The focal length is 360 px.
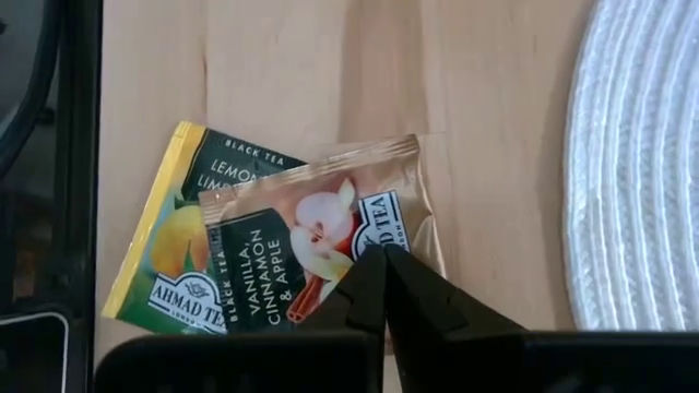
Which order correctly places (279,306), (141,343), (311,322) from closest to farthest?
(141,343)
(311,322)
(279,306)

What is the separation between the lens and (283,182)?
0.365ft

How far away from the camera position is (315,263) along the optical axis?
107mm

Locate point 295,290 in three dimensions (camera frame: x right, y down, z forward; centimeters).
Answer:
(-1.9, 2.8, 10.7)

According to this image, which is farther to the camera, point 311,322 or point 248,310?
point 248,310

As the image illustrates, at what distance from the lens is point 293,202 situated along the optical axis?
0.363 ft

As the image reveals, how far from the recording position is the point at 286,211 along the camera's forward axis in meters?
0.111

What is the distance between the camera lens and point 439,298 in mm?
69

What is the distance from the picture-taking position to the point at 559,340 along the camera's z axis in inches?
1.35

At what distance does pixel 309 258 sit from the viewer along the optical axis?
108 millimetres

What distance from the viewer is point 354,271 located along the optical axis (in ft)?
0.272

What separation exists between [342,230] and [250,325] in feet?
0.131

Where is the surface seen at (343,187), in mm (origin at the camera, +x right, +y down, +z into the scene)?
(-4, -3, 109)

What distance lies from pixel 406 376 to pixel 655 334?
0.179 ft

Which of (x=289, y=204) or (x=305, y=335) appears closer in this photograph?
(x=305, y=335)

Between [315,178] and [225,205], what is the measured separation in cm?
3.0

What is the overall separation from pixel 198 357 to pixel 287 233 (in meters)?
0.076

